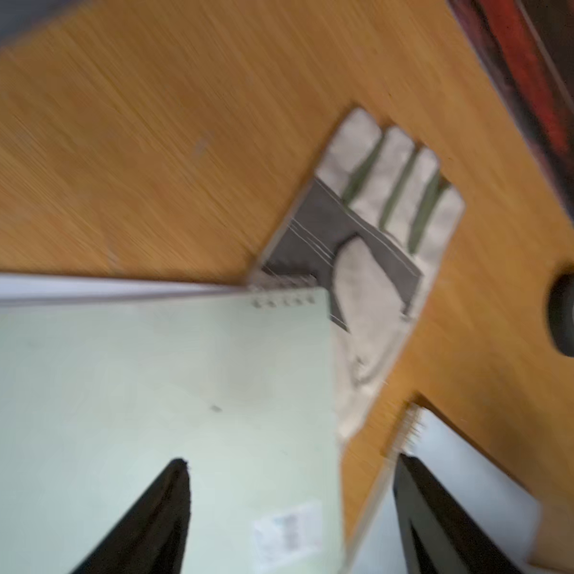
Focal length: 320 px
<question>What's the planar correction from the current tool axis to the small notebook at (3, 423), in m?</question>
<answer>left: 0.142 m and down: 0.041 m</answer>
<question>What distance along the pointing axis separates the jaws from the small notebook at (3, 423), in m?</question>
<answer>approximately 0.053 m</answer>
